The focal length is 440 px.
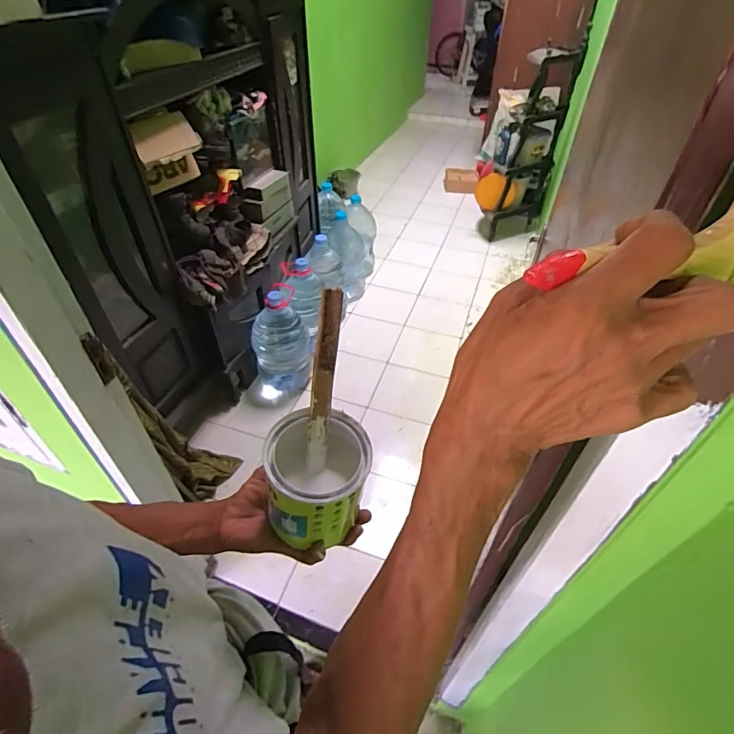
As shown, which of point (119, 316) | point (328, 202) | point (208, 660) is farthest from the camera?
point (328, 202)

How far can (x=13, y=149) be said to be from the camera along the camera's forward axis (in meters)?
0.988

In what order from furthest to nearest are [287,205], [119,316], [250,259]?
[287,205]
[250,259]
[119,316]

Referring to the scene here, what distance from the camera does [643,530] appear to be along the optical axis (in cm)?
41.7

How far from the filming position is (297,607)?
4.619ft

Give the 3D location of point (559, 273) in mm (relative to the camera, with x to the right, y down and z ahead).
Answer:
(86, -42, 196)

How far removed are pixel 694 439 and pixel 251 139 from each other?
1.969m

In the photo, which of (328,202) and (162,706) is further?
(328,202)

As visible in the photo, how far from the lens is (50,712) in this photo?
18.9cm

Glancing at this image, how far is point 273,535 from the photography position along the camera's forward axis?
19.15 inches

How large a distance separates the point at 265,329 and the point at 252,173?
671 millimetres

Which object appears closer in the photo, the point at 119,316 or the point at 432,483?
the point at 432,483

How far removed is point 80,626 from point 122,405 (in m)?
0.754

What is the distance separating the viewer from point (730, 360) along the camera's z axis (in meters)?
0.291

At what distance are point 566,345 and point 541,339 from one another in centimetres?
1.1

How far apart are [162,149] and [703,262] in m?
1.556

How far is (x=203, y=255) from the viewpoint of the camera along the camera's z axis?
1590mm

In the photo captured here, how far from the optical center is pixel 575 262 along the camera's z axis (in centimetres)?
19.7

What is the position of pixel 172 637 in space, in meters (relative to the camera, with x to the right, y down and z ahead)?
(-0.145, 0.201, 0.326)

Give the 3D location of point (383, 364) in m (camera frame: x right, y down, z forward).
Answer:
(0.082, -0.012, 2.172)

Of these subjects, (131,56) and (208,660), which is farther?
(131,56)

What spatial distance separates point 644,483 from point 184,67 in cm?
171.4

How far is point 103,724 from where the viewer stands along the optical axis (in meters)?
0.209
